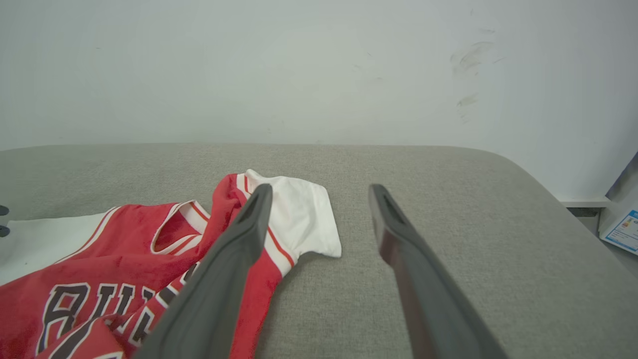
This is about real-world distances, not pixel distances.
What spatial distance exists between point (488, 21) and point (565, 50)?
0.607ft

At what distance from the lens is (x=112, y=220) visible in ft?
0.853

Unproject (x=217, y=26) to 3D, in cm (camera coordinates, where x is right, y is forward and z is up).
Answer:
(-21.1, 50.0, 31.7)

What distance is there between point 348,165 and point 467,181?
164 mm

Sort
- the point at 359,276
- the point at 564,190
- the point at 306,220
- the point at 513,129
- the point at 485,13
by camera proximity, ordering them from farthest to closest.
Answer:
the point at 564,190
the point at 513,129
the point at 485,13
the point at 306,220
the point at 359,276

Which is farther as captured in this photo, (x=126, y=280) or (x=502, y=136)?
(x=502, y=136)

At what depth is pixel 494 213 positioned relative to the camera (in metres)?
0.279

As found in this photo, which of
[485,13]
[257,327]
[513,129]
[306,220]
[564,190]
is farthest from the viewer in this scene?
[564,190]

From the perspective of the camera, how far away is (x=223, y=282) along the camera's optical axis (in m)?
0.065

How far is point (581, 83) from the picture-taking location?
0.507 metres

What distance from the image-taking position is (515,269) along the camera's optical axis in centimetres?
21.9

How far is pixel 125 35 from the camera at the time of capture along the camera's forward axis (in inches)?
20.41

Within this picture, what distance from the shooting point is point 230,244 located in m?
0.075

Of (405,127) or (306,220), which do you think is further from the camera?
(405,127)

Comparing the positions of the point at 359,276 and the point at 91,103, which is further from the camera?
the point at 91,103

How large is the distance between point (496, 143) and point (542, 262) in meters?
0.473

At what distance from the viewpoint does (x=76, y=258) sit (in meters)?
0.219

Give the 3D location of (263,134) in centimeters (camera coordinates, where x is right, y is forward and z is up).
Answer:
(-14.3, 63.2, 11.1)

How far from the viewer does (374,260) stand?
0.227 m

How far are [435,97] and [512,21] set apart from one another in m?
0.193

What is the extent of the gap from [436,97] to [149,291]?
608 mm

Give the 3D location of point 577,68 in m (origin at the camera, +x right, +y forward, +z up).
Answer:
(0.561, 0.492, 0.235)

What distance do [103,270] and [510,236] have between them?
0.382m
